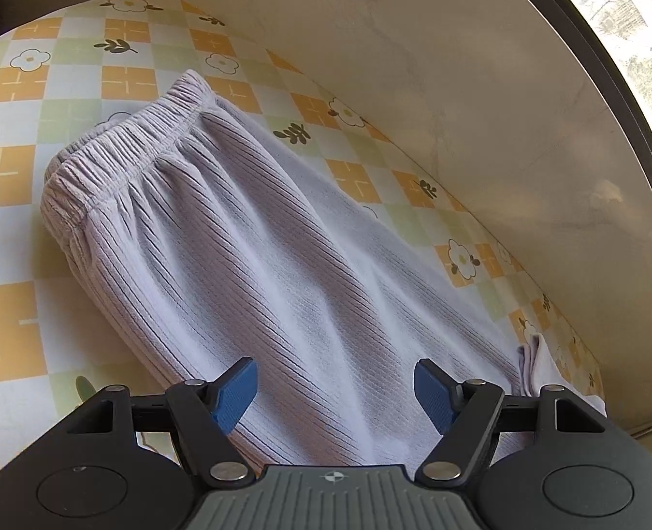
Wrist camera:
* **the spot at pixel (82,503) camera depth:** 4.1 centimetres
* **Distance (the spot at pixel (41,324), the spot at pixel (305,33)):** 44.1 centimetres
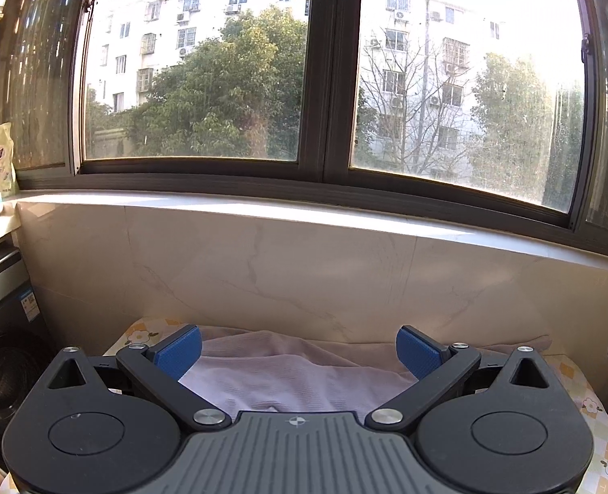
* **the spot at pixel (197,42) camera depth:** 47.6 centimetres
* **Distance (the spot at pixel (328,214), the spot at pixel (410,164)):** 19.5 centimetres
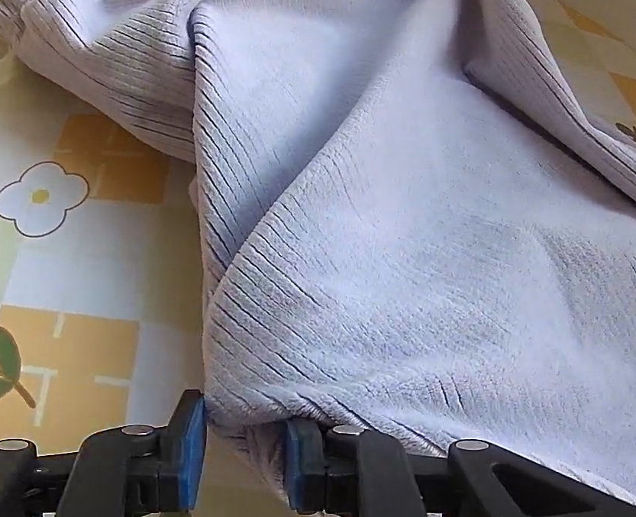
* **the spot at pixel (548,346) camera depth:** 17.6 centimetres
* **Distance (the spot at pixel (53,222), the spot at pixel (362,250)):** 13.1 centimetres
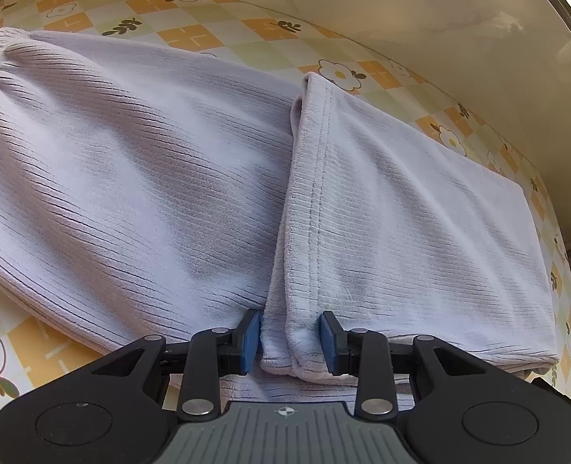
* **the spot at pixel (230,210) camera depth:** 16.8 centimetres
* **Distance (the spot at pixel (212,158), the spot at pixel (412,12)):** 39.2 centimetres
